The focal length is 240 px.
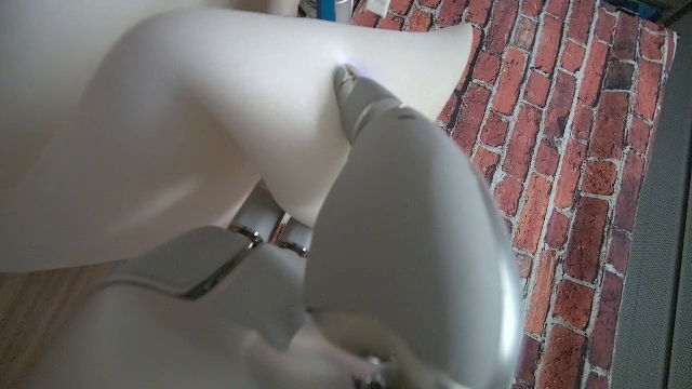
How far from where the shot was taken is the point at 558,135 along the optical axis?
60.0 cm

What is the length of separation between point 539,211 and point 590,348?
271 millimetres

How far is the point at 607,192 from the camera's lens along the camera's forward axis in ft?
1.849

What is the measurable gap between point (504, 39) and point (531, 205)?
0.418 metres

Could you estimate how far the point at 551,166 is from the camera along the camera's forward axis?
583 millimetres

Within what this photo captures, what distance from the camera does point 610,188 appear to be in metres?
0.565

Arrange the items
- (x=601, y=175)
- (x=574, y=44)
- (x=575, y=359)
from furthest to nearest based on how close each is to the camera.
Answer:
(x=574, y=44) > (x=601, y=175) > (x=575, y=359)

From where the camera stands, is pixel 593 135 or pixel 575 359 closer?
pixel 575 359

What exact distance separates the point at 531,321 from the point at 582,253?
0.187 metres

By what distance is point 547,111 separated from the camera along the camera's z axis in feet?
1.998

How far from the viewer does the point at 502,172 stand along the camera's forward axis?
0.571 m

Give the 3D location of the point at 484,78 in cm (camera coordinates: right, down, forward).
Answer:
(34.5, -29.6, 61.6)

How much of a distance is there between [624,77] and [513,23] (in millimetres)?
316

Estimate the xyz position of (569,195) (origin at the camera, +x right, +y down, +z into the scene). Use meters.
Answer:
(0.527, -0.018, 0.578)

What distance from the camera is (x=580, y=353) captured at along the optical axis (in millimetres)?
493

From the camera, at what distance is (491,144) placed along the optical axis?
58.4cm

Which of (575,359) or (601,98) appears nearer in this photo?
(575,359)

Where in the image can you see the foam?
(207,120)
